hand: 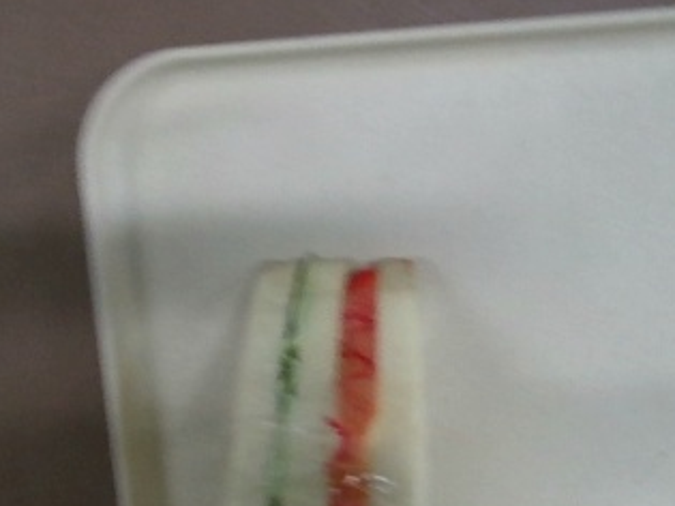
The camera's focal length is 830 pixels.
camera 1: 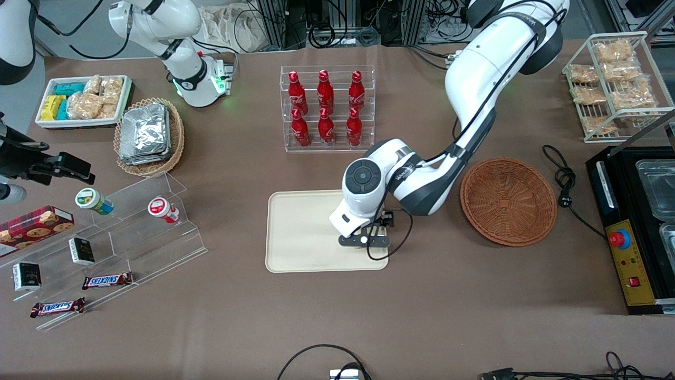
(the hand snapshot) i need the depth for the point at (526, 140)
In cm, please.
25.7

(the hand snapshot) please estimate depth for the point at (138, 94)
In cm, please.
25.5

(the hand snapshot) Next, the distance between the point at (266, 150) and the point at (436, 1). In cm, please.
6.9

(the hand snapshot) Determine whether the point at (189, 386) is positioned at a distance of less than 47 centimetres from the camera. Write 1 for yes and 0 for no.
1

